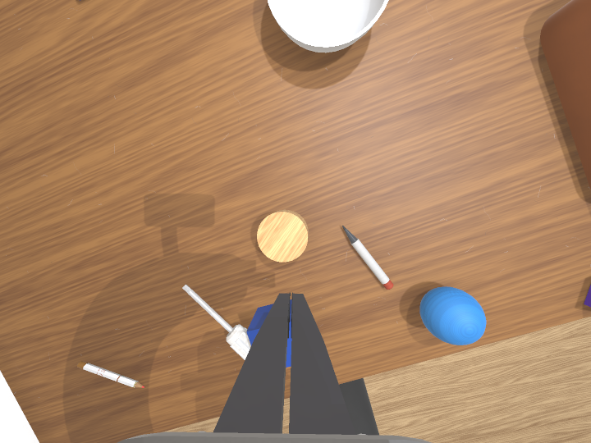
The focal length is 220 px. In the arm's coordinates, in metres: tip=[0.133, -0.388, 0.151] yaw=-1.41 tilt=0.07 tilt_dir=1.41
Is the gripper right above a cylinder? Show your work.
Cylinder: pixel (282, 235)
Where the gripper would land: (299, 253)
Error right in the image: about -0.017 m
Error up in the image: about 0.026 m
Image right, in the arm's axes = (cos(yaw), sin(yaw)) = (cos(-1.41), sin(-1.41)) = (0.160, -0.987)
Image up, in the arm's axes = (-sin(yaw), cos(yaw)) = (0.987, 0.160)
Move = error right * image right + error up * image up = -0.017 * (0.160, -0.987) + 0.026 * (0.987, 0.160) = (0.023, 0.021) m
New position = tip + move = (0.133, -0.388) + (0.023, 0.021) = (0.156, -0.367) m
Distance to move = sqrt(0.023^2 + 0.021^2) = 0.031 m
Lined up (within 0.02 m)? 0.031 >= 0.02, so no
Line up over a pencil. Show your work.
Pencil: pixel (109, 375)
Where the gripper would land: (299, 253)
Error right in the image: about -0.256 m
Error up in the image: about -0.176 m
Image right, in the arm's axes = (cos(yaw), sin(yaw)) = (cos(-1.41), sin(-1.41)) = (0.160, -0.987)
Image up, in the arm's axes = (-sin(yaw), cos(yaw)) = (0.987, 0.160)
Move = error right * image right + error up * image up = -0.256 * (0.160, -0.987) + (-0.176) * (0.987, 0.160) = (-0.215, 0.225) m
New position = tip + move = (0.133, -0.388) + (-0.215, 0.225) = (-0.082, -0.163) m
Distance to move = sqrt((-0.215)^2 + 0.225^2) = 0.311 m
Lined up before moving (within 0.02 m)? 0.311 >= 0.02, so no
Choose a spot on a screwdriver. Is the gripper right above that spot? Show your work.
Screwdriver: pixel (235, 334)
Where the gripper would land: (299, 253)
Error right in the image: about -0.074 m
Error up in the image: about -0.095 m
Image right, in the arm's axes = (cos(yaw), sin(yaw)) = (cos(-1.41), sin(-1.41)) = (0.160, -0.987)
Image up, in the arm's axes = (-sin(yaw), cos(yaw)) = (0.987, 0.160)
Move = error right * image right + error up * image up = -0.074 * (0.160, -0.987) + (-0.095) * (0.987, 0.160) = (-0.106, 0.058) m
New position = tip + move = (0.133, -0.388) + (-0.106, 0.058) = (0.027, -0.330) m
Distance to move = sqrt((-0.106)^2 + 0.058^2) = 0.121 m
Lined up (within 0.02 m)? 0.121 >= 0.02, so no
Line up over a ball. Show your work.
Ball: pixel (452, 316)
Where the gripper would land: (299, 253)
Error right in the image: about 0.148 m
Error up in the image: about -0.043 m
Image right, in the arm's axes = (cos(yaw), sin(yaw)) = (cos(-1.41), sin(-1.41)) = (0.160, -0.987)
Image up, in the arm's axes = (-sin(yaw), cos(yaw)) = (0.987, 0.160)
Move = error right * image right + error up * image up = 0.148 * (0.160, -0.987) + (-0.043) * (0.987, 0.160) = (-0.019, -0.153) m
New position = tip + move = (0.133, -0.388) + (-0.019, -0.153) = (0.114, -0.541) m
Distance to move = sqrt((-0.019)^2 + (-0.153)^2) = 0.154 m
Lined up before moving (within 0.02 m)? 0.154 >= 0.02, so no
